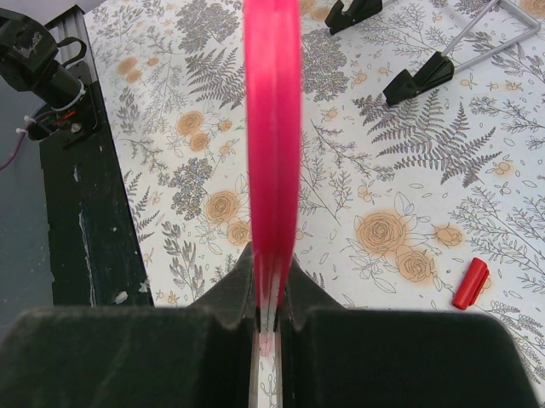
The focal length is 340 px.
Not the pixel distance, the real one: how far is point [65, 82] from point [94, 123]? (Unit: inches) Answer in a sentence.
In the real scene, point [65, 82] and point [94, 123] are separated by 3.2 inches, point to point.
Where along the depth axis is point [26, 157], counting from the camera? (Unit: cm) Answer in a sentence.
From the lens, point [26, 157] is about 53.7 centimetres away.
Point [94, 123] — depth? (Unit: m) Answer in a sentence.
Point [94, 123] is at a depth of 0.511 metres.
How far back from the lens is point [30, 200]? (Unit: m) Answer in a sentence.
The distance from the camera to point [30, 200] is 0.487 metres.
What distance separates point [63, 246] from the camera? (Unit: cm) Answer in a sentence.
Looking through the camera, point [63, 246] is about 42.4 centimetres away.
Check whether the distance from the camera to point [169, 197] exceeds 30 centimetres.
yes
